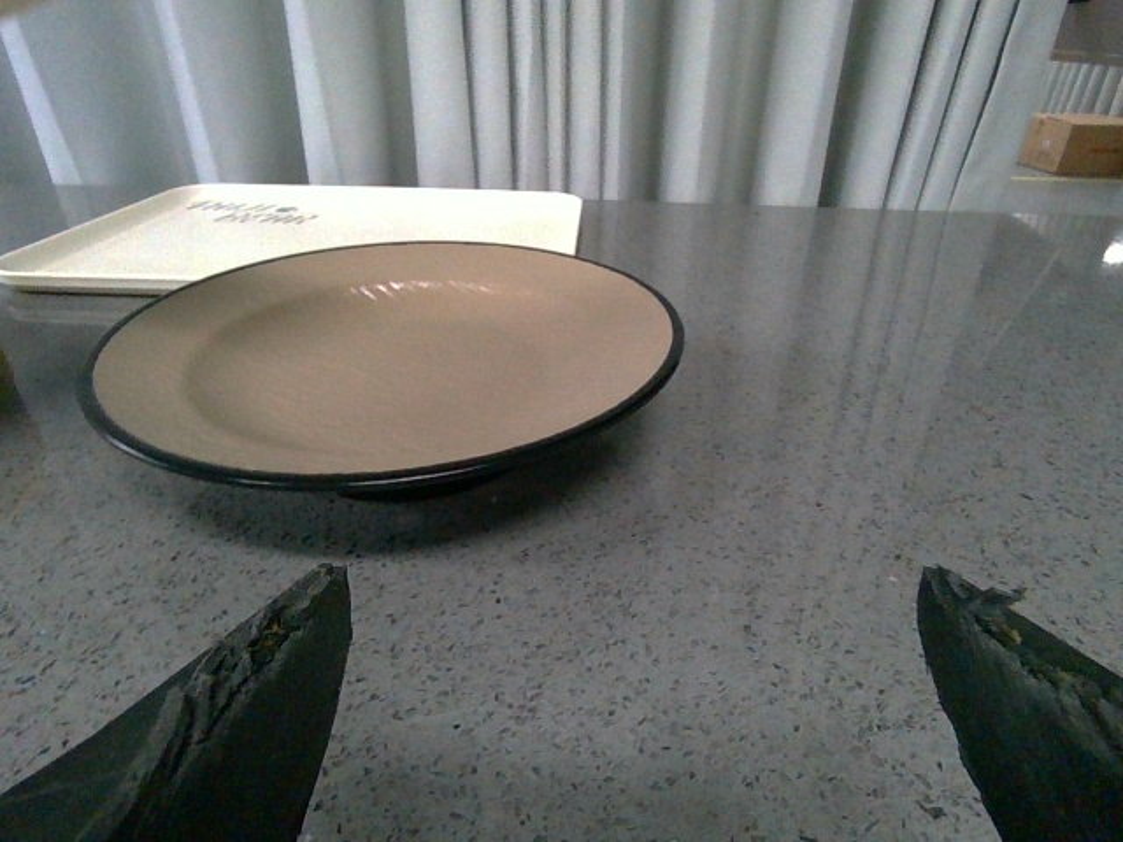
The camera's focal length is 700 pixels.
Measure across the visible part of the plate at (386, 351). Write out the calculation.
Actual span ≈ 19.9 cm
Opposite edges: (79, 399), (681, 345)
Span in the image = √((681 − 79)² + (399 − 345)²) = 604 px
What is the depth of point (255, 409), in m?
0.267
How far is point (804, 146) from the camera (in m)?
0.662
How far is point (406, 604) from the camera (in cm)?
21.1
